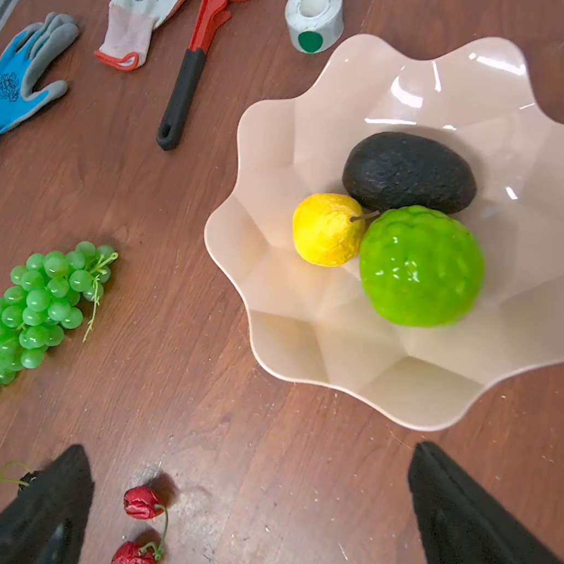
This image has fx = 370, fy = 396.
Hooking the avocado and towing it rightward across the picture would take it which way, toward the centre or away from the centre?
Away from the centre.

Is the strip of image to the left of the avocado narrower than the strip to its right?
No.

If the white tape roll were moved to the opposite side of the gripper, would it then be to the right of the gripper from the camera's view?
No.

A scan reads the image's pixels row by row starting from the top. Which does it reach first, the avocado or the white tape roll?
The white tape roll.

